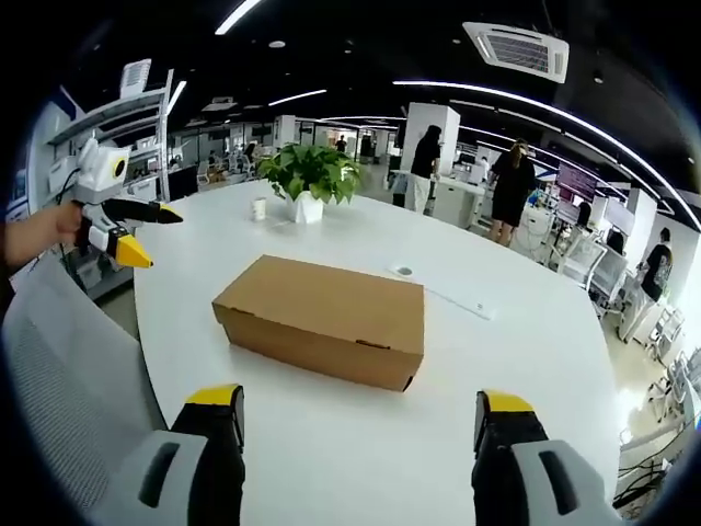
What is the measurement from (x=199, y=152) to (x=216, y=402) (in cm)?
727.6

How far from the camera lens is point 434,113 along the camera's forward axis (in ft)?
14.327

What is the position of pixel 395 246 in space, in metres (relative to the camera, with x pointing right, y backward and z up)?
(0.120, -0.736, 0.117)

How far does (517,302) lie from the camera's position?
52.6cm

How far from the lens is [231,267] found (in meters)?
0.536

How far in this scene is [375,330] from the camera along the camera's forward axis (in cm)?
27.9

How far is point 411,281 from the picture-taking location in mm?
564

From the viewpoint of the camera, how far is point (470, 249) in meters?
0.800

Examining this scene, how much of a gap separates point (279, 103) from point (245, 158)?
2.076 m

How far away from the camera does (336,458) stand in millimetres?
214

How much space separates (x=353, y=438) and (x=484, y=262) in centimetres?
70.2

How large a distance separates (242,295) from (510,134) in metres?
7.356

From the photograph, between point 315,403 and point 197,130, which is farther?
point 197,130

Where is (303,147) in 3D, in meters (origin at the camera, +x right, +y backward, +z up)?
(-0.173, -0.625, 0.425)

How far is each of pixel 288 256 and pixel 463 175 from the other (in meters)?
5.396

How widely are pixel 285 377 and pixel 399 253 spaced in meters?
0.500

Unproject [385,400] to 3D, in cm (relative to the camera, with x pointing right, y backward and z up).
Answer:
(3.6, -29.2, -16.5)

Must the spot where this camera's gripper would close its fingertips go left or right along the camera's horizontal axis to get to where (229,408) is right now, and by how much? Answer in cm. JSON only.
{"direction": "left", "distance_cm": 6.6}

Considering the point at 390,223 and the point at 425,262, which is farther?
the point at 390,223

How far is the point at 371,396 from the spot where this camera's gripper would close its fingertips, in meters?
0.198

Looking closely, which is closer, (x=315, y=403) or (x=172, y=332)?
(x=315, y=403)

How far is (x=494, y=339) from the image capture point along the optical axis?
0.407m

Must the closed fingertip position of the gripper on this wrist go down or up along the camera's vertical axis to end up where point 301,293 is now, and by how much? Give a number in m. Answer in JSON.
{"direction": "up", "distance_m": 0.040}

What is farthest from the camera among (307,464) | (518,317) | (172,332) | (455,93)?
(455,93)

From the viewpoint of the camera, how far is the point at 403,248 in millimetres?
729

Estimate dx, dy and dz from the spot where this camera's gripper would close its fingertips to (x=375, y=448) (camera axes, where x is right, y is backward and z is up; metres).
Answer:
(0.009, -0.102, -0.148)

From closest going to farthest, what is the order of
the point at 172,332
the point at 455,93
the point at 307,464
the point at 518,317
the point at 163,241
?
the point at 307,464 < the point at 172,332 < the point at 518,317 < the point at 163,241 < the point at 455,93
